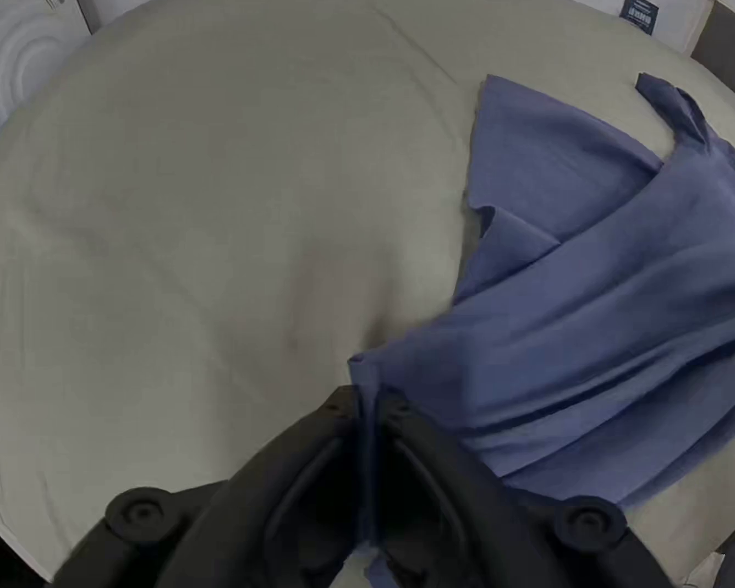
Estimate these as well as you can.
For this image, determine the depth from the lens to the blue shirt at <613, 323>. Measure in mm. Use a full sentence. The blue shirt at <613, 323> has a depth from the camera of 152 mm.
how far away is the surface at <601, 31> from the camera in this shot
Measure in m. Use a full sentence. From the viewpoint of this photo, the surface at <601, 31> is 0.344 m away.
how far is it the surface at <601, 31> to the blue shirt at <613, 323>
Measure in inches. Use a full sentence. The straight-line distance between the surface at <601, 31> and the blue shirt at <613, 323> is 25.5 in.
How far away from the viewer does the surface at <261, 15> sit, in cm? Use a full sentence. In camera coordinates, the surface at <261, 15> has a depth of 29.3 cm.
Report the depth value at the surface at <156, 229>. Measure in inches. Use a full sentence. The depth of the surface at <156, 229> is 5.9 in.
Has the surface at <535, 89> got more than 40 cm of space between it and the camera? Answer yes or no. No.
